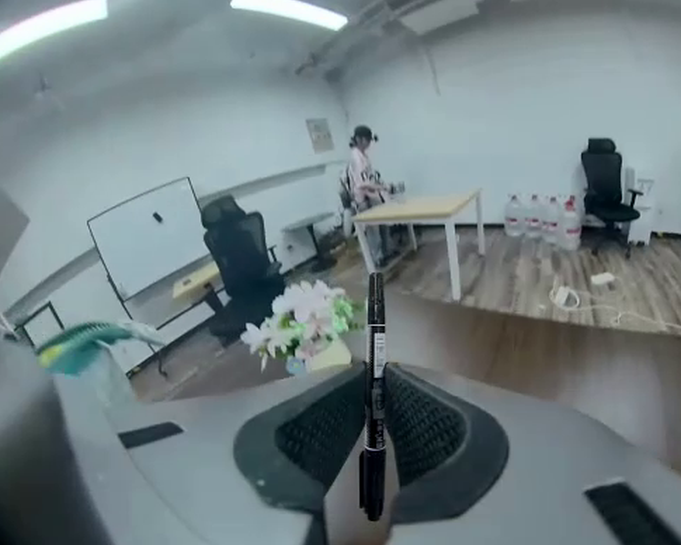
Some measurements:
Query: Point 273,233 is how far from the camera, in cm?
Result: 306.3 cm.
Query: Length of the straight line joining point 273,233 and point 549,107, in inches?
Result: 155.3 in.
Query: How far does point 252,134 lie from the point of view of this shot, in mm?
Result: 2563 mm.
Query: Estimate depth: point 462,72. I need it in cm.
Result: 176.1 cm.
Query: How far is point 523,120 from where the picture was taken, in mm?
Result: 1568 mm.
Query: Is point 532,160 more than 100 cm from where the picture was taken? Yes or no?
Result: Yes.
